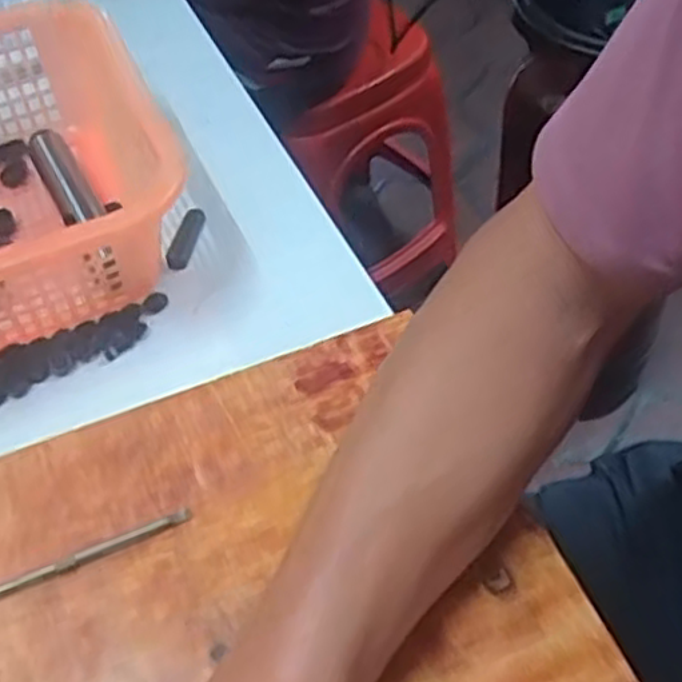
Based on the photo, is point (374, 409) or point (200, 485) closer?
point (374, 409)

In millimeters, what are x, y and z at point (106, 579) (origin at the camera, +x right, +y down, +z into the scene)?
(-106, 107, 402)

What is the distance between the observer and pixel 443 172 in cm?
128.1

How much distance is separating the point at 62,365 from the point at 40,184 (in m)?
0.154

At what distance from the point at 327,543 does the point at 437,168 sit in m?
1.005

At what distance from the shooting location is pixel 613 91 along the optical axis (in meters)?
0.308

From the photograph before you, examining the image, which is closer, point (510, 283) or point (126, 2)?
point (510, 283)

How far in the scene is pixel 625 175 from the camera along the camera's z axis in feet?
1.009

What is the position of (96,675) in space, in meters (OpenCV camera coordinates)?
(-0.103, 0.141, 0.380)

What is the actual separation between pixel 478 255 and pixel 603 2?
0.554 meters

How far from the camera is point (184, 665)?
1.245 ft

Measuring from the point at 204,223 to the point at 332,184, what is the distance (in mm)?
566

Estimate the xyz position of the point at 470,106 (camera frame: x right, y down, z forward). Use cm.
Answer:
(26.1, -47.3, 172.7)

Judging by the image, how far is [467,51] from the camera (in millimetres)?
1866

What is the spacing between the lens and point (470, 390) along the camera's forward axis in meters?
0.347

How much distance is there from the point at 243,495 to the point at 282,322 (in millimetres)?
148

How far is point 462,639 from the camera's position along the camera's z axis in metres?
0.379

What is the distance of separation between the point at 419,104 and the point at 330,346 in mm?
751

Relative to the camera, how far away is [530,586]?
0.389 metres

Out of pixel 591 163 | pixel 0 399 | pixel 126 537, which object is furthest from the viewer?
pixel 0 399

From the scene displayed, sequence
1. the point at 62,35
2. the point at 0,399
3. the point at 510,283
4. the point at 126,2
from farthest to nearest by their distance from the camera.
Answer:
the point at 126,2 → the point at 62,35 → the point at 0,399 → the point at 510,283

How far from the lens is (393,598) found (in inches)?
13.04

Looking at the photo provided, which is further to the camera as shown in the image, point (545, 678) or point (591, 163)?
point (545, 678)
